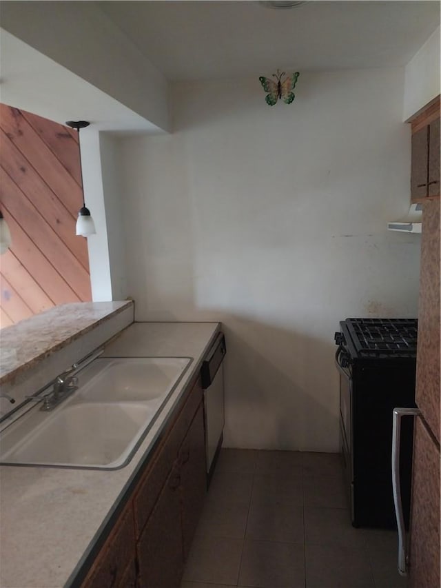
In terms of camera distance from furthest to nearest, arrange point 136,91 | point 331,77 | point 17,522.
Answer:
point 331,77, point 136,91, point 17,522

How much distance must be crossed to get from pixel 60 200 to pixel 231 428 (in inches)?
72.1

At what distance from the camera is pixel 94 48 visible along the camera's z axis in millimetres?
1618

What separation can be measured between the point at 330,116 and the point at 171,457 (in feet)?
6.70

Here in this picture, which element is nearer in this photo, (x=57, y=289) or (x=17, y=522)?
(x=17, y=522)

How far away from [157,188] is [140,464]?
1887 millimetres

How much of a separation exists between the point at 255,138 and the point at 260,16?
37.1 inches

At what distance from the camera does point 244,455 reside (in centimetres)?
299

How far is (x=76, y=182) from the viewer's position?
2.67m

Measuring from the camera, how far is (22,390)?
1.77 metres

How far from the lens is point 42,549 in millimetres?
1054

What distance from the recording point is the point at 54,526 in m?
1.12

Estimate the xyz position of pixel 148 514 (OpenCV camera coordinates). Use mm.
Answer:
(-231, 707, 1449)

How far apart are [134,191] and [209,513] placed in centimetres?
195

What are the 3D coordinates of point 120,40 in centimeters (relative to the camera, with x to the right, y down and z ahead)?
(-42, -105, 187)

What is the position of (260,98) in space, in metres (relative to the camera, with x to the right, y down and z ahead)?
(0.24, -1.14, 2.65)

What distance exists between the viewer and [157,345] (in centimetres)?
252

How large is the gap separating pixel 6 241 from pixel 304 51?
166cm

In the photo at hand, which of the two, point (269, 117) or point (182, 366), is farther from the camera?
point (269, 117)

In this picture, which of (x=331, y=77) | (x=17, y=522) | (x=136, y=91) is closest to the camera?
(x=17, y=522)

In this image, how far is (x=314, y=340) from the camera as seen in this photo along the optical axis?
2.87 m

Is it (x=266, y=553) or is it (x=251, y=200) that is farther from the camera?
(x=251, y=200)

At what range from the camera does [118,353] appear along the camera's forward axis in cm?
241
